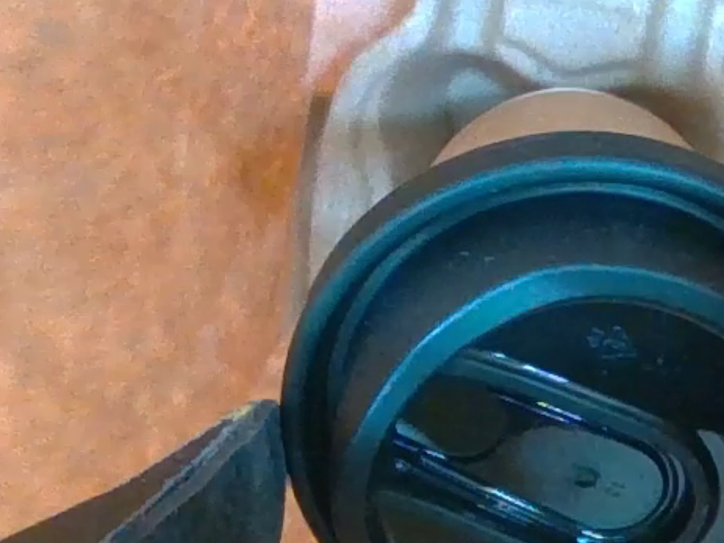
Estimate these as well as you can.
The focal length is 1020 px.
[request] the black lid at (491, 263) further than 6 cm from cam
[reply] yes
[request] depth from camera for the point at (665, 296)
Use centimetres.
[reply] It's roughly 11.9 cm from the lens.
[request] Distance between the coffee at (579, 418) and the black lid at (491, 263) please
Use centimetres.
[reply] About 2.5 cm apart.
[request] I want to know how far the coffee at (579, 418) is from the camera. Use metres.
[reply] Roughly 0.131 m.
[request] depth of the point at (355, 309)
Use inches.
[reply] Somewhere near 5.5 in.
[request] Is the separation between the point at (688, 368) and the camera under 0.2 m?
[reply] yes
